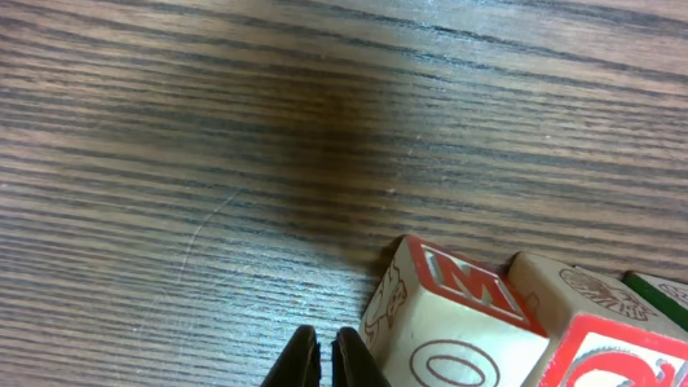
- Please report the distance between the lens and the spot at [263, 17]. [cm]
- 9.8 centimeters.
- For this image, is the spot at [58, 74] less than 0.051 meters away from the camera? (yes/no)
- No.
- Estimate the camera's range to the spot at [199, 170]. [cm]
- 10.9 centimeters.
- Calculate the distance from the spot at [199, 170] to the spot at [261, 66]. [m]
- 0.031 meters.
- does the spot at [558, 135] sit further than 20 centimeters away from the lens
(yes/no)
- No.
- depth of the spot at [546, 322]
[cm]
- 9.2 centimeters.
